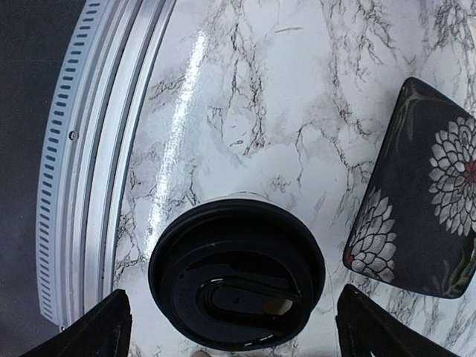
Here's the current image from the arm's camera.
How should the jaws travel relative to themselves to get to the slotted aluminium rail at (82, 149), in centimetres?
16.3 to the left, 0.7 up and 17.4 forward
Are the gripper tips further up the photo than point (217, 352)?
yes
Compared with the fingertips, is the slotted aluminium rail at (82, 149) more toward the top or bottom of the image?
top
